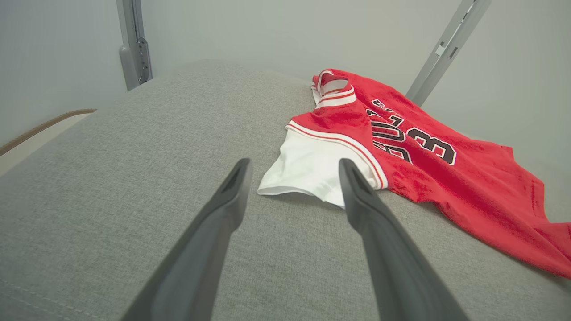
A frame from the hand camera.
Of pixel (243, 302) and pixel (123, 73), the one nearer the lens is pixel (243, 302).
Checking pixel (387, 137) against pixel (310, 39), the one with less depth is pixel (387, 137).
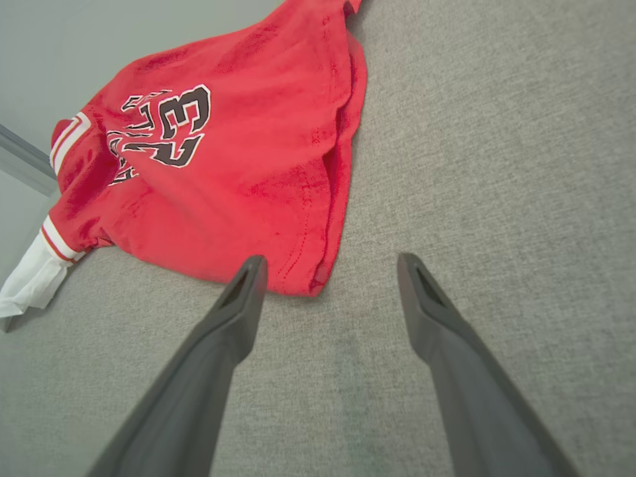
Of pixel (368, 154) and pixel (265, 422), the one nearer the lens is pixel (265, 422).
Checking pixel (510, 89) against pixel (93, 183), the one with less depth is pixel (510, 89).
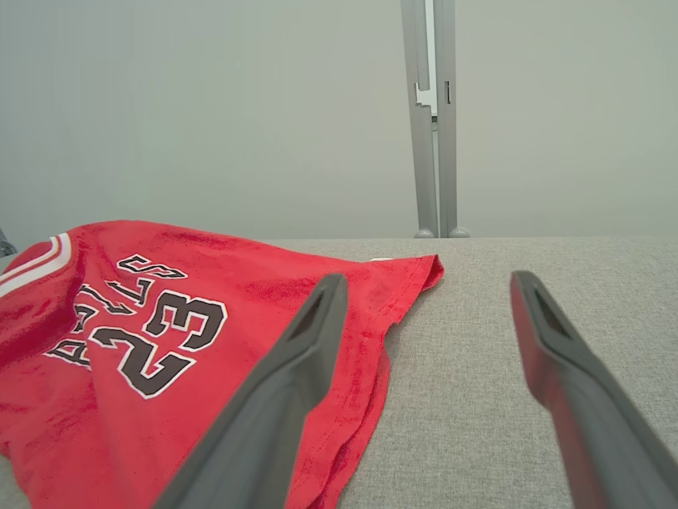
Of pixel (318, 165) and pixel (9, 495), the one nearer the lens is pixel (9, 495).
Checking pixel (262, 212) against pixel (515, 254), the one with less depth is pixel (515, 254).
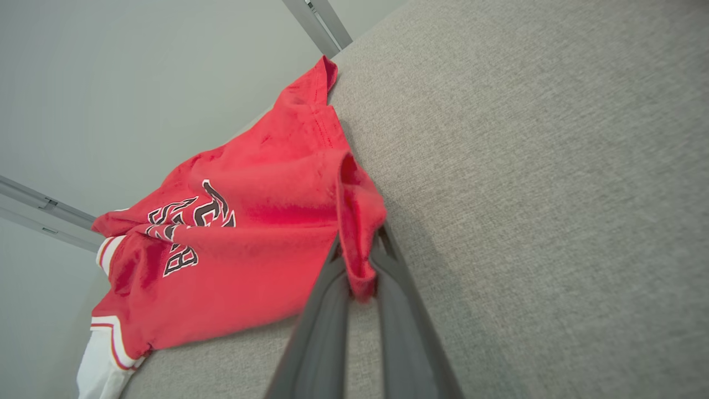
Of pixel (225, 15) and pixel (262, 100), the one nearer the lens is pixel (225, 15).
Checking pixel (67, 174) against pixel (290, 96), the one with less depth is pixel (290, 96).
